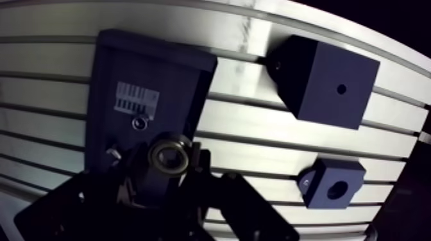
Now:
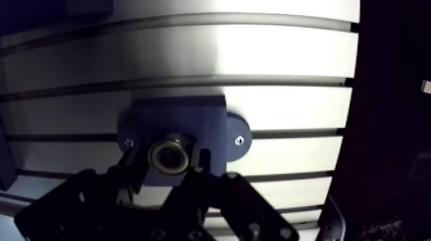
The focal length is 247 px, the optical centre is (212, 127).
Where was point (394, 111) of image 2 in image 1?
hidden
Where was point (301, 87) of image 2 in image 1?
[387, 161]
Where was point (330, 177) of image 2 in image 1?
[380, 206]
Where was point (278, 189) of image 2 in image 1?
[356, 211]
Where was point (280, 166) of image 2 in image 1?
[363, 198]
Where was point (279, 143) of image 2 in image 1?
[368, 187]
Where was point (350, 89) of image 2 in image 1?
[405, 163]
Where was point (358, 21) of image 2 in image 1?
[419, 131]
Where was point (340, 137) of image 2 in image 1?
[392, 185]
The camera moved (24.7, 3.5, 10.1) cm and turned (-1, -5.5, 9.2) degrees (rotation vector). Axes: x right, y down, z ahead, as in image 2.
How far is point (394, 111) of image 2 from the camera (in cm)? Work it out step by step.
In image 1: hidden, so can't triangulate
Depth ≈ 122.8 cm
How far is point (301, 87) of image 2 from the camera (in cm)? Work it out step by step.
In image 1: (387, 161)
Lens distortion: too large to triangulate
Depth ≈ 19.8 cm
